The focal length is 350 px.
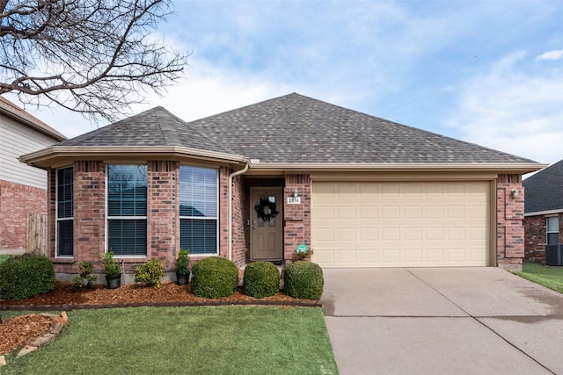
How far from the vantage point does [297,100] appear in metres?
13.2

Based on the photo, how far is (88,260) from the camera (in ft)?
23.2

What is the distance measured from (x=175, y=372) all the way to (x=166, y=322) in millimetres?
1503

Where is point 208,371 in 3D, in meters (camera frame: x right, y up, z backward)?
(-0.79, -1.99, -3.80)

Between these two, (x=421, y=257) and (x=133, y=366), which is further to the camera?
(x=421, y=257)

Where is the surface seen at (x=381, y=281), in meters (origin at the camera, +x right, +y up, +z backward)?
(2.18, -2.06, -7.68)

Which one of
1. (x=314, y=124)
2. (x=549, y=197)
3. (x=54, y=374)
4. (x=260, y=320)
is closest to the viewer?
(x=54, y=374)

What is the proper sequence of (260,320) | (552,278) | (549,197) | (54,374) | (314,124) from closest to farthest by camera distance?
(54,374), (260,320), (552,278), (314,124), (549,197)

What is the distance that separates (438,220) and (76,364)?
834cm

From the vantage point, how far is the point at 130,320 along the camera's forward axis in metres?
5.25

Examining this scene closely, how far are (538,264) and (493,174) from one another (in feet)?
22.1

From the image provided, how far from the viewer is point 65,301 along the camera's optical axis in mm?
6148

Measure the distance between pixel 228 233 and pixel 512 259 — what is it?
23.7ft

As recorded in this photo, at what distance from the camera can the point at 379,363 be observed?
4.16 metres

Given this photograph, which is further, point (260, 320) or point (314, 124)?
point (314, 124)

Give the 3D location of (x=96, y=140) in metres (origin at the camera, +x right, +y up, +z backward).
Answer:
(-3.85, 0.99, -7.29)

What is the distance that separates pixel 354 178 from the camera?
29.8ft

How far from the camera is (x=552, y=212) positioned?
13.2 meters

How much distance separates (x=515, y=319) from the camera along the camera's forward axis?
5586 mm

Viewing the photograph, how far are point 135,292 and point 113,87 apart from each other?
3.65 meters

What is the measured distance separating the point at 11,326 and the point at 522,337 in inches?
279

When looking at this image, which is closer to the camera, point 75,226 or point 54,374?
point 54,374

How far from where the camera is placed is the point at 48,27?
5117mm
